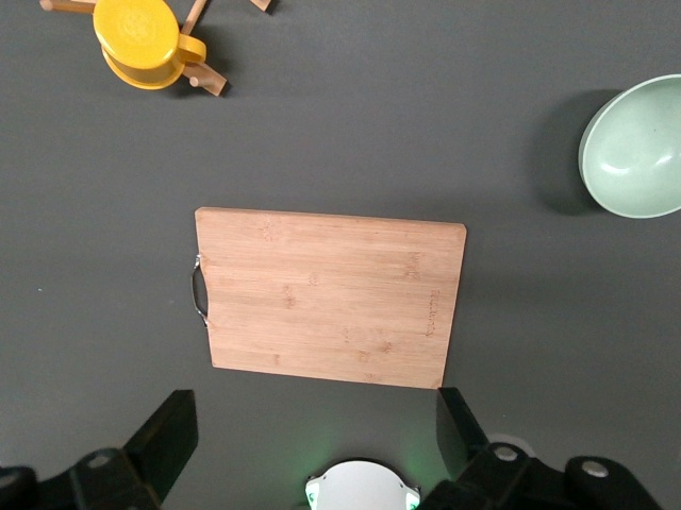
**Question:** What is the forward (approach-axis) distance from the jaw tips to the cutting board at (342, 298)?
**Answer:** Around 36.9 cm

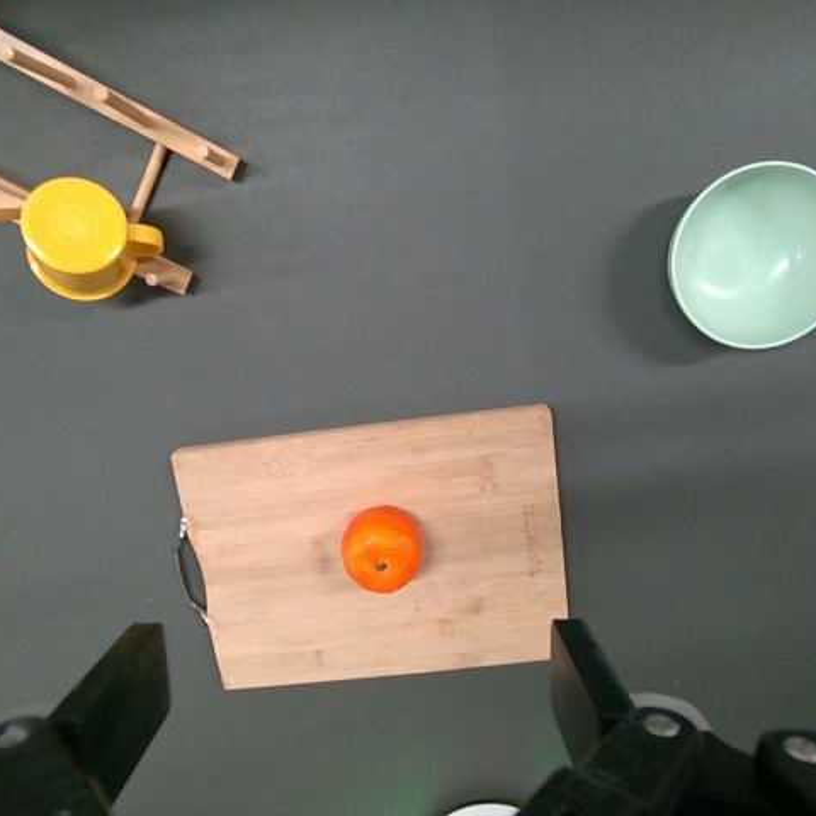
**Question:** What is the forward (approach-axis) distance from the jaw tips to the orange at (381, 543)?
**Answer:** Around 36.0 cm

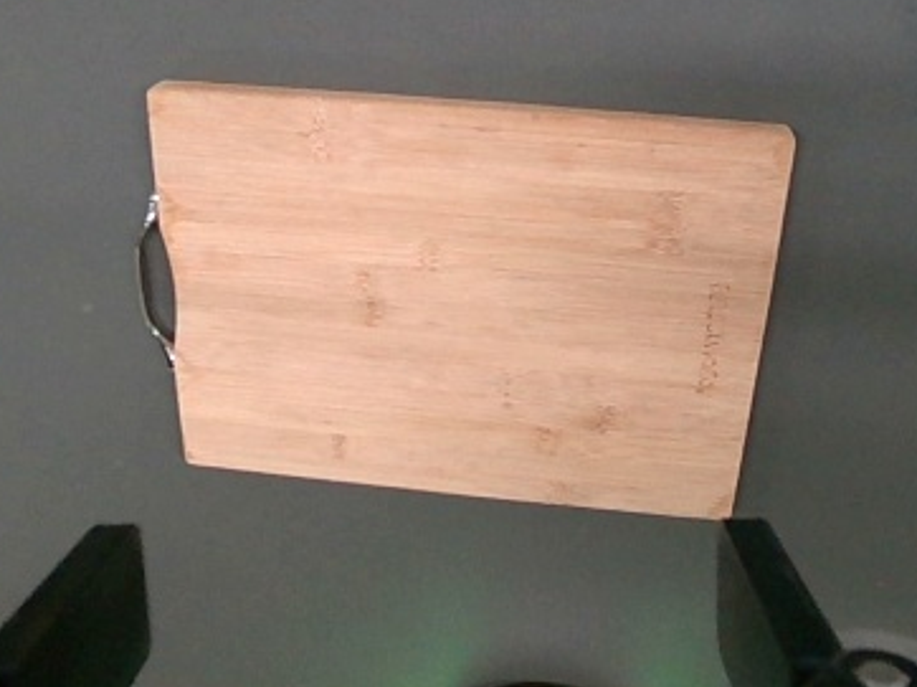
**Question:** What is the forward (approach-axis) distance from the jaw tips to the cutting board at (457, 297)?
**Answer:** Around 37.0 cm

